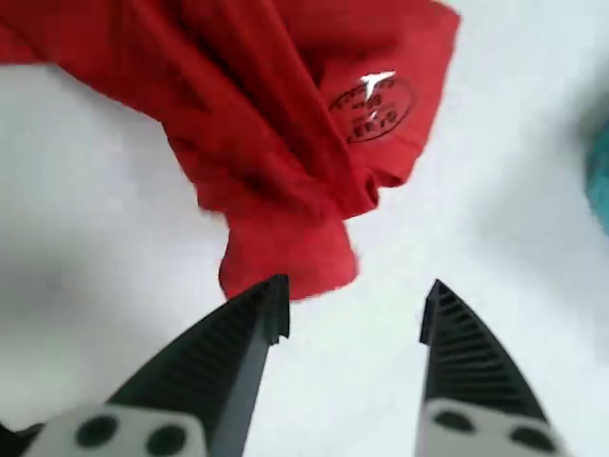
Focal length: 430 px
- Roughly how far is the surface at (526,113) from the red shirt near (277,125) in the actual scene (cm)?
= 13.9
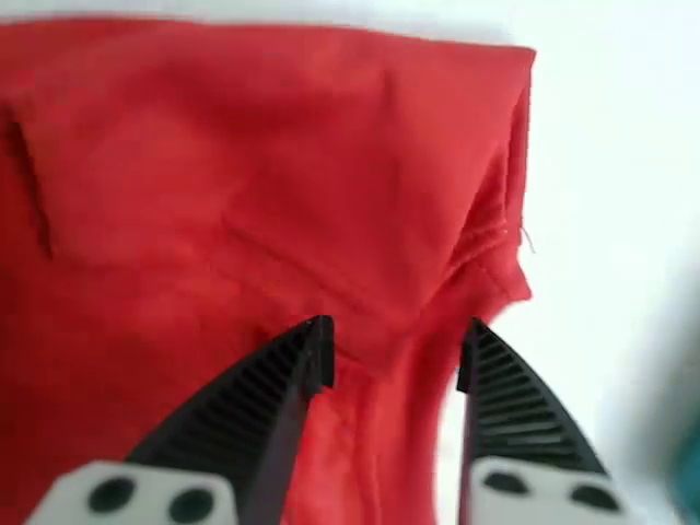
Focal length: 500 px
- Roughly how far is the surface at (389,211) from the surface at (629,403) in the actual scene (cm)?
= 11.0
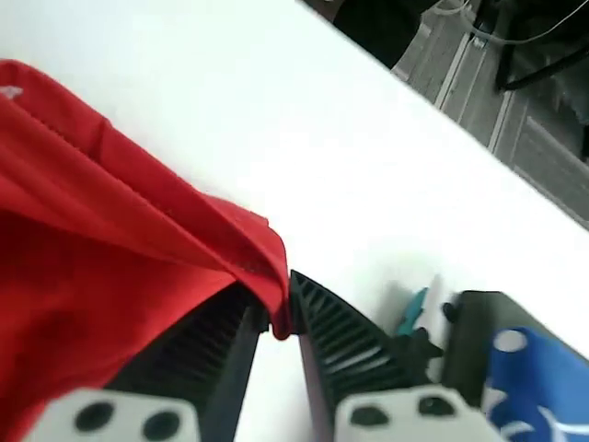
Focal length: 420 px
- Roughly how far is the surface at (363,273) from the surface at (502,217) in the actual scene (cm)?
= 11.7
